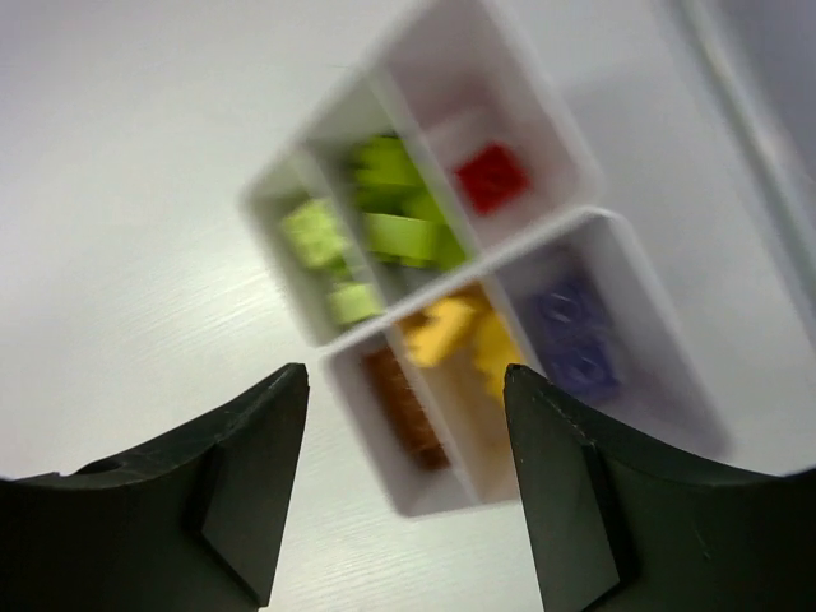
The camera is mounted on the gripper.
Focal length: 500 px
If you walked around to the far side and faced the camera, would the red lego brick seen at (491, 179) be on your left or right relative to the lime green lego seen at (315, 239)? left
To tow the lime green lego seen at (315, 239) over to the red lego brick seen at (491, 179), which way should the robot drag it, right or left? right
